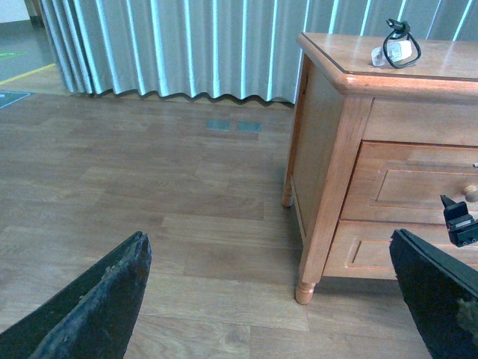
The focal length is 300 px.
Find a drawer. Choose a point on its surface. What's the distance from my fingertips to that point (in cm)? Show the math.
Where the fingertips would meet: pixel (269, 238), depth ~ 10.2 cm
Drawer: pixel (399, 182), depth ~ 47.3 cm
Forward = object depth - fingertip depth = 47.3 - 10.2 = 37.1 cm
Right of the fingertips ~ 24.6 cm
Down from the fingertips ~ -2.0 cm
Straight-line distance = sqrt(forward**2 + right**2 + down**2) = sqrt(37.1**2 + 24.6**2 + (-2.0)**2) = 44.6 cm
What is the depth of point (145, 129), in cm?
148.2
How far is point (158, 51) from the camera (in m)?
1.703
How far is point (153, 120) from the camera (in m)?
1.589
